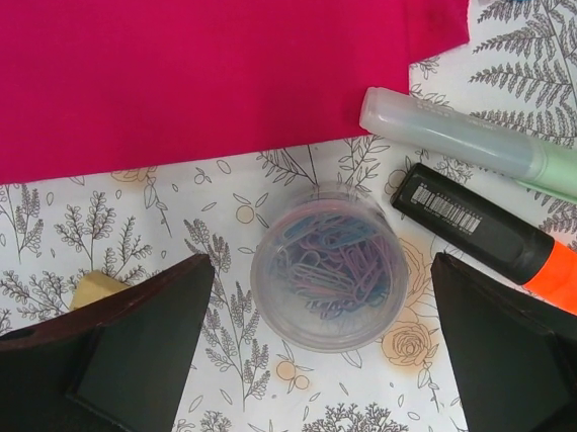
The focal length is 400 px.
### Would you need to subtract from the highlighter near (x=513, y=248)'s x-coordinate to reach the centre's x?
yes

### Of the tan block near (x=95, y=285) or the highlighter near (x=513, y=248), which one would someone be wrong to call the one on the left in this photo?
the highlighter

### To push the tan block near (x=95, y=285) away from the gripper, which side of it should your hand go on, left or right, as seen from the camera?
right

